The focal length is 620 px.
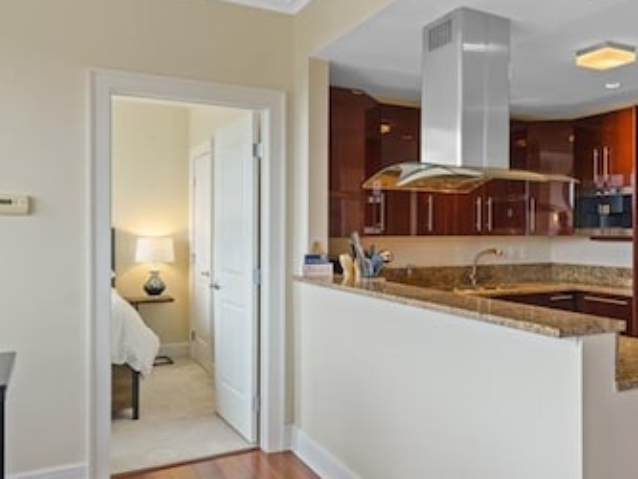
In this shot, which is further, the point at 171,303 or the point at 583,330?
the point at 171,303

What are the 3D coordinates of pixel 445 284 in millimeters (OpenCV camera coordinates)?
(1103, 389, 5282)

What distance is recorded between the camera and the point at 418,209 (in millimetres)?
4769

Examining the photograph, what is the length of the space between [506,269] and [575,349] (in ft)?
12.9

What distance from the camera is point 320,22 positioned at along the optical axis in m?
3.53

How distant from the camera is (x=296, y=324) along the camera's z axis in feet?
13.0

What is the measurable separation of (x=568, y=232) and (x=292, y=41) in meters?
2.83

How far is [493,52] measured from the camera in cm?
284

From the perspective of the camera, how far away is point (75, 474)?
11.5ft

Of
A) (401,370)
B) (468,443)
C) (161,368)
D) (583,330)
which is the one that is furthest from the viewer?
(161,368)

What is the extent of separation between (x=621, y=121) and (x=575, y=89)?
2.02ft

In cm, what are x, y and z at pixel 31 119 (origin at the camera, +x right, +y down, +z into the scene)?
(-142, -61, 341)

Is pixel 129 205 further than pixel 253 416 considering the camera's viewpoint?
Yes

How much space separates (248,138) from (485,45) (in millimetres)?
1762

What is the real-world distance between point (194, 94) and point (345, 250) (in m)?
1.64

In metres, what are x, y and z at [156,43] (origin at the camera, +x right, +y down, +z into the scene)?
(-0.88, -1.09, 3.62)

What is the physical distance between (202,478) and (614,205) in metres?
3.52

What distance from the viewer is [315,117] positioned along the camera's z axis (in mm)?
3782

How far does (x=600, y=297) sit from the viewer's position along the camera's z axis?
183 inches

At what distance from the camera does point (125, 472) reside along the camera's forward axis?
3.72m

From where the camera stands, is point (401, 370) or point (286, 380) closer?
point (401, 370)

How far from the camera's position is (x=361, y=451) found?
311 centimetres

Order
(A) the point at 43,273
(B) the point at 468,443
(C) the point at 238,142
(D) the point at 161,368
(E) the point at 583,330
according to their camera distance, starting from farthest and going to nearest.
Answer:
(D) the point at 161,368 > (C) the point at 238,142 > (A) the point at 43,273 > (B) the point at 468,443 > (E) the point at 583,330
